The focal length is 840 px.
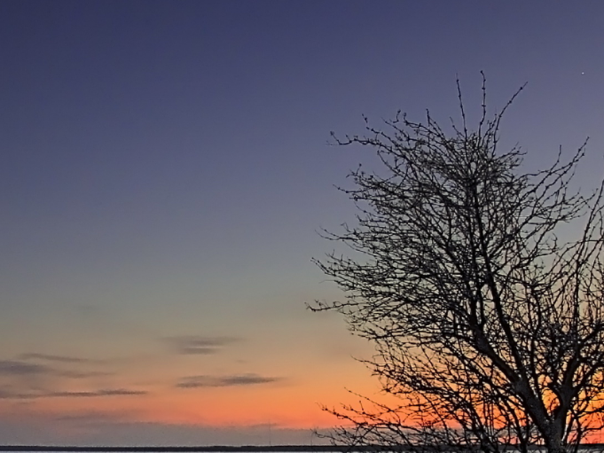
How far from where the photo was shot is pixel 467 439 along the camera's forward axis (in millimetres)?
7990

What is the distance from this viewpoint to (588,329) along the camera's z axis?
25.8ft

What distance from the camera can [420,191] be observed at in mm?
8446

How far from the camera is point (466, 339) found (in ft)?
26.7

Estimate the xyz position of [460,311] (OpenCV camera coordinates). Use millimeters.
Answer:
(1519, 831, 8195)

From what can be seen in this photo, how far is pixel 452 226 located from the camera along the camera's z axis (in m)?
8.38

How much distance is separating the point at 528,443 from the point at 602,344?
114 centimetres

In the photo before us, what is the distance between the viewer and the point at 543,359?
7931 millimetres

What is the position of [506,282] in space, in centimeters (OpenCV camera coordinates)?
(196, 55, 825)

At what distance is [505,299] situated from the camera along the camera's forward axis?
826 centimetres

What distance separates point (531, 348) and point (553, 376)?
1.02 ft

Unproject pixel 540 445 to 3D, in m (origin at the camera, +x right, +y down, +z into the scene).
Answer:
(2.22, 2.06, 7.95)

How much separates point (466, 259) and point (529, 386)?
1.33 m

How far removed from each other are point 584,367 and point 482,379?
36.0 inches

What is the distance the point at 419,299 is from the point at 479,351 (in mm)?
752

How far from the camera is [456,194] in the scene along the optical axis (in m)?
8.42

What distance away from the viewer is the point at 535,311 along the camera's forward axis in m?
8.14
